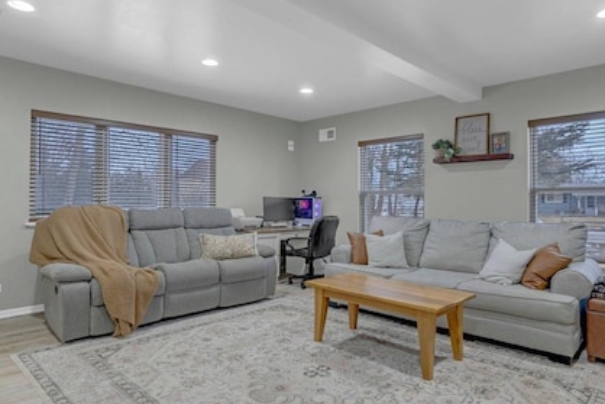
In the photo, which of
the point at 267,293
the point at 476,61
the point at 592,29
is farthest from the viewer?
the point at 267,293

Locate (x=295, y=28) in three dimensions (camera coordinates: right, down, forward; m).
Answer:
(-0.04, -1.25, 2.94)

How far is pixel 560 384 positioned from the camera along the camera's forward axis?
2447 mm

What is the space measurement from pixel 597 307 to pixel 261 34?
11.1 ft

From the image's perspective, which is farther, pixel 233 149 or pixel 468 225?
pixel 233 149

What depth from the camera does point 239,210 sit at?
19.4 ft

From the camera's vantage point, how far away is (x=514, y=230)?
3792 millimetres

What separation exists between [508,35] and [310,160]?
3890mm

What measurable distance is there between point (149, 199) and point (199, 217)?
0.76 m

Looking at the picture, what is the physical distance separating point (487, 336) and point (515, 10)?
8.25 feet

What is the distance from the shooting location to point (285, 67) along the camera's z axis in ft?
14.1

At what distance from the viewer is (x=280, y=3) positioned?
259 centimetres

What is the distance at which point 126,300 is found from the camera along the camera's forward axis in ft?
11.3

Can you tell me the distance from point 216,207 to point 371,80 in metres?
2.64

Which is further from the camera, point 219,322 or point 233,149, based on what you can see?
point 233,149

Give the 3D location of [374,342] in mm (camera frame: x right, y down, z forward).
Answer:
(590, 1149, 3234)

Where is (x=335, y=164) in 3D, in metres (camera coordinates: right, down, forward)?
(0.54, -0.60, 6.47)

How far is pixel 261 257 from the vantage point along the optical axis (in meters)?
4.75

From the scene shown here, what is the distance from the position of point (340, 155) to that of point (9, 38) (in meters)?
4.23

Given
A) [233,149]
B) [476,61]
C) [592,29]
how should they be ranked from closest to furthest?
[592,29] < [476,61] < [233,149]

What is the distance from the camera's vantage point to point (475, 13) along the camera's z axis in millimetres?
3005

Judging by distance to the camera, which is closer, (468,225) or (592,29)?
(592,29)

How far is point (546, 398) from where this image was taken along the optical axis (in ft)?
7.43
